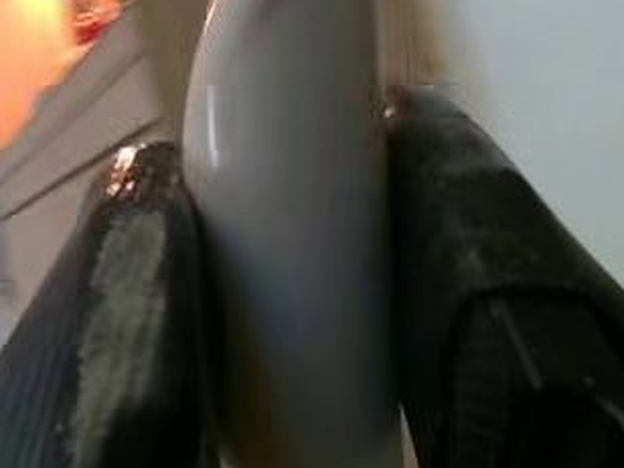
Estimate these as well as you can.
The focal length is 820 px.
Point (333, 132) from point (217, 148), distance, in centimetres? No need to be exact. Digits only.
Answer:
1
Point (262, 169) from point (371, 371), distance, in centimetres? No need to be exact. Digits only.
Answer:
2
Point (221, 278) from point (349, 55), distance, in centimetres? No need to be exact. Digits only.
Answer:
2
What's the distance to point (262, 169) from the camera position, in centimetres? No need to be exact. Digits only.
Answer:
7
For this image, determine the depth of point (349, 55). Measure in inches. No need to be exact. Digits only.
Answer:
3
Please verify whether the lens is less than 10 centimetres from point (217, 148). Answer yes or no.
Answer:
yes
